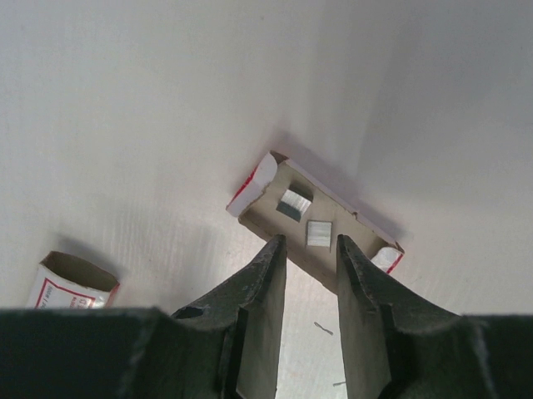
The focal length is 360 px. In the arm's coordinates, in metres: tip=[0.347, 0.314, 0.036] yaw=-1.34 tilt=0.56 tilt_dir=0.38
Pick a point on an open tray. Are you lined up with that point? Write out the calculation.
Open tray: pixel (268, 212)
Spot straight below the gripper: (315, 218)
Gap right in the image ~ -0.022 m
Gap up in the image ~ 0.003 m
Image right, in the arm's axes = (cos(yaw), sin(yaw)) = (cos(-1.34), sin(-1.34)) = (0.229, -0.973)
Image up, in the arm's axes = (-sin(yaw), cos(yaw)) = (0.973, 0.229)
Move = gap right * image right + gap up * image up = -0.022 * (0.229, -0.973) + 0.003 * (0.973, 0.229) = (-0.002, 0.022) m
Goal = tip + move = (0.347, 0.314) + (-0.002, 0.022) = (0.345, 0.336) m
Distance to move = sqrt((-0.002)**2 + 0.022**2) = 0.022 m
Lined up (within 0.02 m)? 0.022 >= 0.02, so no
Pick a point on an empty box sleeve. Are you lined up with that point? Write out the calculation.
Empty box sleeve: pixel (71, 283)
Spot straight below the gripper: (315, 218)
Gap right in the image ~ -0.123 m
Gap up in the image ~ -0.034 m
Image right, in the arm's axes = (cos(yaw), sin(yaw)) = (cos(-1.34), sin(-1.34)) = (0.229, -0.973)
Image up, in the arm's axes = (-sin(yaw), cos(yaw)) = (0.973, 0.229)
Move = gap right * image right + gap up * image up = -0.123 * (0.229, -0.973) + (-0.034) * (0.973, 0.229) = (-0.061, 0.112) m
Goal = tip + move = (0.347, 0.314) + (-0.061, 0.112) = (0.286, 0.426) m
Distance to move = sqrt((-0.061)**2 + 0.112**2) = 0.128 m
Lined up (within 0.02 m)? 0.128 >= 0.02, so no
